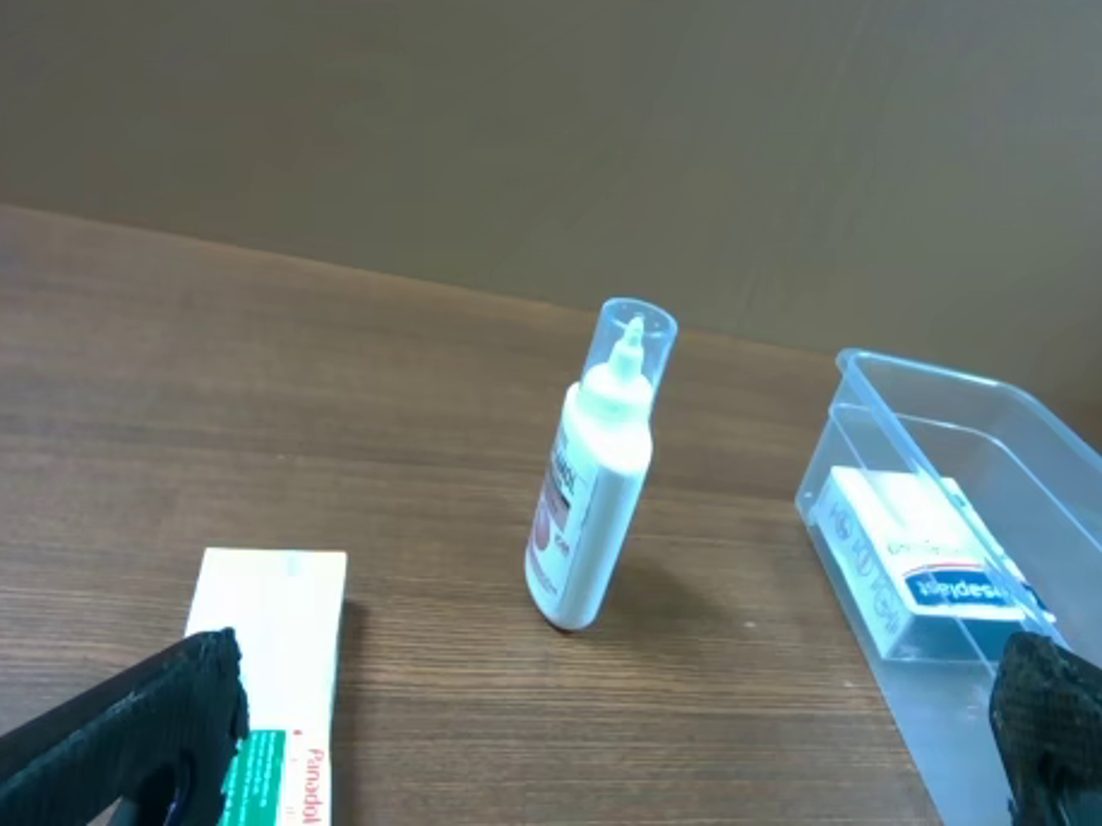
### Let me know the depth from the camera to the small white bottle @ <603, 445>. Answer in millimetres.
Its depth is about 288 millimetres.

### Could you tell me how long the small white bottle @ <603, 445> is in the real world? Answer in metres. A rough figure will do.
Probably 0.14 metres.

